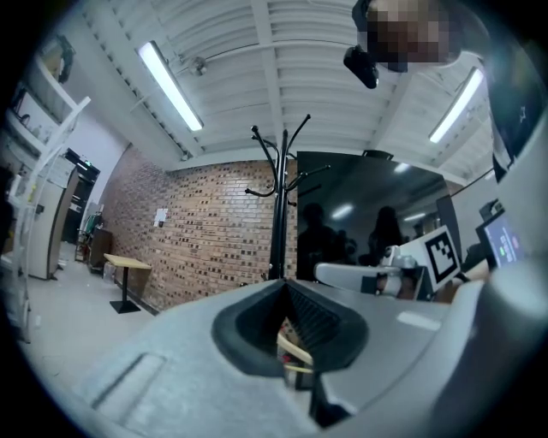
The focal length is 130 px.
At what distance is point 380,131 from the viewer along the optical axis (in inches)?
49.45

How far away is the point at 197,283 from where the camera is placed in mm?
1229

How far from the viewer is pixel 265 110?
1.350 metres

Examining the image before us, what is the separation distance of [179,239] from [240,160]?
1365 mm

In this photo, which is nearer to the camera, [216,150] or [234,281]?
[234,281]

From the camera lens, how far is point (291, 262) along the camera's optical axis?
1.239 m

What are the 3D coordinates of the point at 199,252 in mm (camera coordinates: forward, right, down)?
(1351, -925, 408)

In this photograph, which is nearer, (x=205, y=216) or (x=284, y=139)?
(x=284, y=139)

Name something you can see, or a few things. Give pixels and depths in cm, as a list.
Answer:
- ceiling [244,104]: 126.2 cm

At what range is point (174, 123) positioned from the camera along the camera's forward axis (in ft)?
4.317

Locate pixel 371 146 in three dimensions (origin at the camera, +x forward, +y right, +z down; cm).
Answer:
(155.9, 142.9, -109.8)

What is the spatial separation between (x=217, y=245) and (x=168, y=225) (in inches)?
36.28

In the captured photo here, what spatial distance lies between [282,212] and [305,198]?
0.619 ft

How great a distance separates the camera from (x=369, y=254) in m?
0.457

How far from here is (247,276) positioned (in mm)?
1225

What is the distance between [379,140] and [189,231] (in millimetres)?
2812

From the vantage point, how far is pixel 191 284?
1.230 m

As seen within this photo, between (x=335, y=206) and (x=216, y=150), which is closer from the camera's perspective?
(x=335, y=206)
